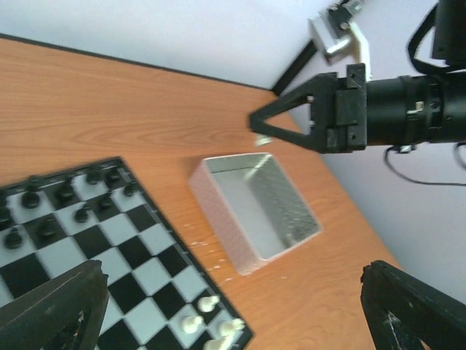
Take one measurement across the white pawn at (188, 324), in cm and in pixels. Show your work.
Real size ≈ 1.9 cm
Endpoints: (181, 324), (199, 324)
Size in pixels = 199 − 181 = 18 px
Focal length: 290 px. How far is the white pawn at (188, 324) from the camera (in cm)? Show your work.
Distance from the camera = focal length × real size ÷ size in pixels = 290 × 1.9 ÷ 18 = 30.6 cm
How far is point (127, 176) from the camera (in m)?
0.369
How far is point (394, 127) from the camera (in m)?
0.225
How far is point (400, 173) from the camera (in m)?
0.689
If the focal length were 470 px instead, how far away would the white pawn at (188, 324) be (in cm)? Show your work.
Distance from the camera = focal length × real size ÷ size in pixels = 470 × 1.9 ÷ 18 = 49.6 cm
